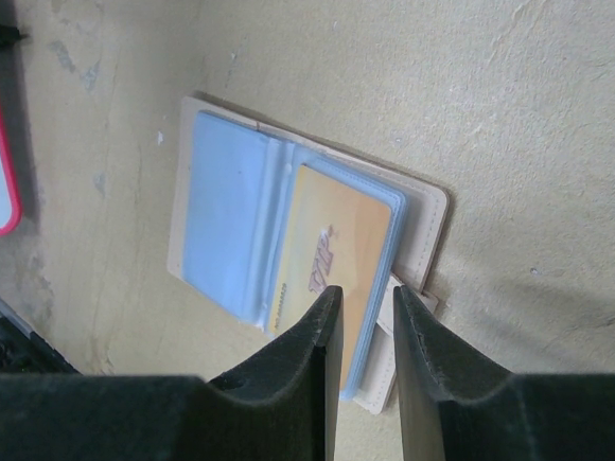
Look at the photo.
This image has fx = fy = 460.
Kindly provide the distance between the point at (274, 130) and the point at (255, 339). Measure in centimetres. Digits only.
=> 11.2
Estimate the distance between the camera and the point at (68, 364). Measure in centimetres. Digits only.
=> 43.8
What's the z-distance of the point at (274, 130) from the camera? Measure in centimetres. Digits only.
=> 22.0
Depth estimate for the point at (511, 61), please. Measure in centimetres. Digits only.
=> 14.4
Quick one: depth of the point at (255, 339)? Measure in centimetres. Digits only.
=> 25.5
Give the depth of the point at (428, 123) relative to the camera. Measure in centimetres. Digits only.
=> 16.7
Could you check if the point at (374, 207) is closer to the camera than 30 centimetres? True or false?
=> True
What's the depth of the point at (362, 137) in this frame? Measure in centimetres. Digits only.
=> 18.8
